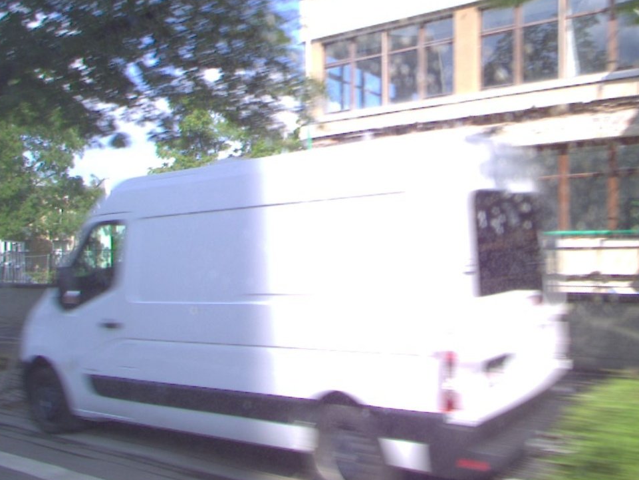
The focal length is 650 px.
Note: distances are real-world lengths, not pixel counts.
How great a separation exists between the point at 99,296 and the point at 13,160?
1605 inches

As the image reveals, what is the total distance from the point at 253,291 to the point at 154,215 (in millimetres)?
1346

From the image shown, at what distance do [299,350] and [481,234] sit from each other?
6.61 ft

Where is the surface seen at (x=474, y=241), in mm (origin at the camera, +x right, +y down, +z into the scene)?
(1332, 11, 5456)

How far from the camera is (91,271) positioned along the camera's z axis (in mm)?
6215

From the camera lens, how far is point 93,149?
9800mm

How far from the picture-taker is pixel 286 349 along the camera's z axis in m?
4.69

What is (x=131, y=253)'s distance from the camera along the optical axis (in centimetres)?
590

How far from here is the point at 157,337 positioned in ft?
18.3

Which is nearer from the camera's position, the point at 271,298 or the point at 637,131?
the point at 271,298

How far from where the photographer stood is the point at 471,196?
5.61m

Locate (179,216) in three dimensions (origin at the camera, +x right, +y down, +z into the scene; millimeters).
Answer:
(-1107, -176, 5477)

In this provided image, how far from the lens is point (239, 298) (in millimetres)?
5034

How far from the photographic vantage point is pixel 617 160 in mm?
18468

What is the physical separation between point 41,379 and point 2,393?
35.5 inches

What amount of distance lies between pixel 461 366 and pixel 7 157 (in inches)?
1696

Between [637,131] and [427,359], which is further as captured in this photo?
[637,131]

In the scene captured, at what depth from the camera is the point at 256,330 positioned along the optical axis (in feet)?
15.9

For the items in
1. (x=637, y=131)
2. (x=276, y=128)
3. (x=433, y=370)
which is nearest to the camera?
(x=433, y=370)

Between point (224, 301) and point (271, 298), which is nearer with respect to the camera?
point (271, 298)

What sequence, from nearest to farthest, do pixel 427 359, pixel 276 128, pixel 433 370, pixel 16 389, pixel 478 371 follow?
pixel 427 359
pixel 433 370
pixel 478 371
pixel 16 389
pixel 276 128

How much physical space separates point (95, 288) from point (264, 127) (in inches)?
174

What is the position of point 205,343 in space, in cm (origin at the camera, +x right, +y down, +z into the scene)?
(-87, 78, 520)
